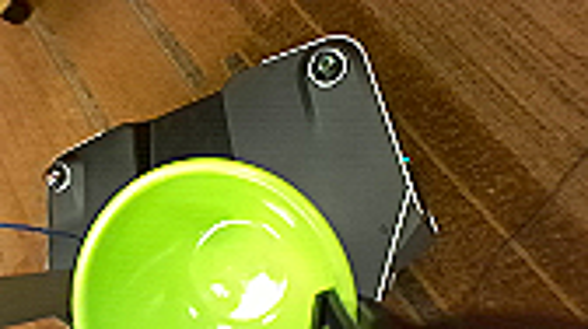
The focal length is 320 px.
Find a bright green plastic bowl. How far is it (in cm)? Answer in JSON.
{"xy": [211, 253], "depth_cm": 15.5}
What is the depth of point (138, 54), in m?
0.905
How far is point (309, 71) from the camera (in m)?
0.444
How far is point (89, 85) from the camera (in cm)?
95.9
